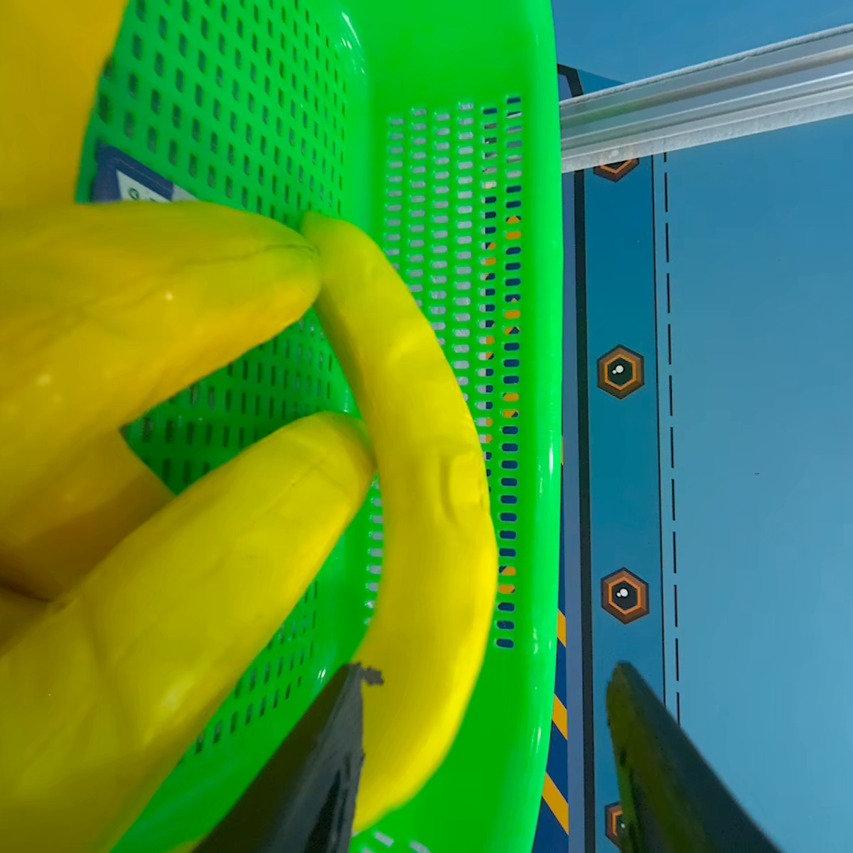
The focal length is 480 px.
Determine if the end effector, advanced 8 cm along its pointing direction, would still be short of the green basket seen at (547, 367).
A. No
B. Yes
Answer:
B.
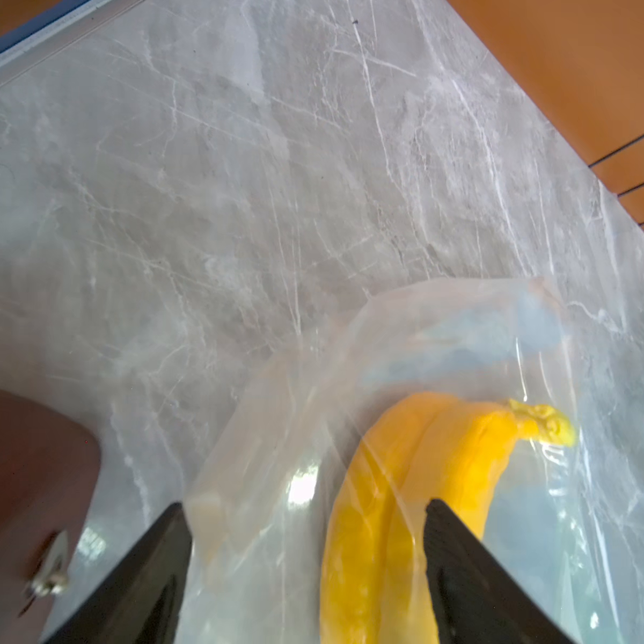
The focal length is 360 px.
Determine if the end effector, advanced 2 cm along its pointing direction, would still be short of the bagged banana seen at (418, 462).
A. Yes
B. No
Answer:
A.
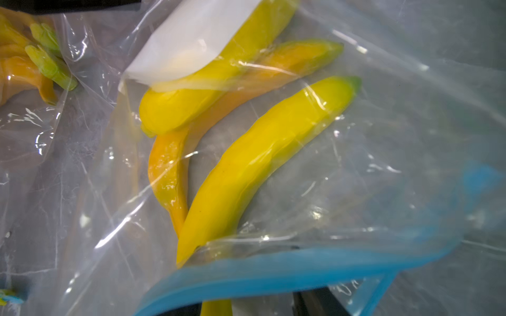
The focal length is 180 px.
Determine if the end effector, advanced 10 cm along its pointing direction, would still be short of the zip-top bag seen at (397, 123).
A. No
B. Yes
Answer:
A.
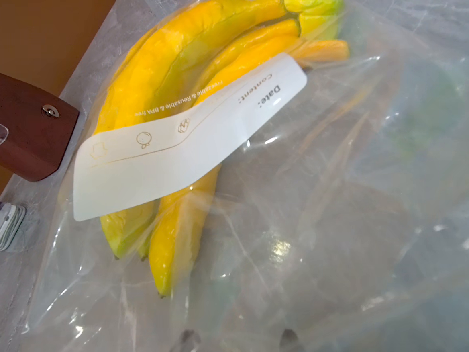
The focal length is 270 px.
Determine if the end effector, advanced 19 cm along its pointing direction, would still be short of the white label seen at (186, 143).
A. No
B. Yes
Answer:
A.
